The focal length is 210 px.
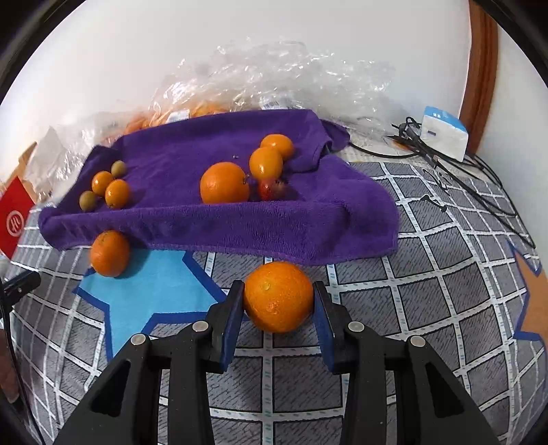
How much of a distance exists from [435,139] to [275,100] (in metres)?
0.27

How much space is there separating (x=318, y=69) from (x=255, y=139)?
17.5 centimetres

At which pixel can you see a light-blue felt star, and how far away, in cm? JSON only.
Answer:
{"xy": [150, 294], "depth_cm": 13.0}

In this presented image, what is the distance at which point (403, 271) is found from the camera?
0.13 meters

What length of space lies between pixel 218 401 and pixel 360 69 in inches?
16.86

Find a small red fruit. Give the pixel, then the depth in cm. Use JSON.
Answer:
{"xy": [270, 188], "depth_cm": 16.4}

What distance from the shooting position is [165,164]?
9.25 inches

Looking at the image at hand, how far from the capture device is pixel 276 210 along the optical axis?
0.13 meters

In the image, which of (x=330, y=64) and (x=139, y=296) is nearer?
(x=139, y=296)

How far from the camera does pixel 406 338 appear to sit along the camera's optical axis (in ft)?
0.33

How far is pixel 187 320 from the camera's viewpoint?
11.8cm

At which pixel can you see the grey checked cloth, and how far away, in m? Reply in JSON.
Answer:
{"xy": [427, 284], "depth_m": 0.121}

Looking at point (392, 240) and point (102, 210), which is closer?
point (392, 240)

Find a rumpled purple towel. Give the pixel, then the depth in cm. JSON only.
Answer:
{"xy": [239, 225], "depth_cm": 13.4}

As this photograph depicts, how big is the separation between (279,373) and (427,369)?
0.07m

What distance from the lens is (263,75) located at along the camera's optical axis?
0.30 m

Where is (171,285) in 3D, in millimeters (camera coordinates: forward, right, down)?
(135, -77, 38)

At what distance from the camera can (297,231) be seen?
13.2 cm

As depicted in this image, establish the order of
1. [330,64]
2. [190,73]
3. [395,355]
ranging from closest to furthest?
[395,355], [330,64], [190,73]

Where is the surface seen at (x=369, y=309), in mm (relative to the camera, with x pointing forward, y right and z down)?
(117, 57, 48)

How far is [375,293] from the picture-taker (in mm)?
124
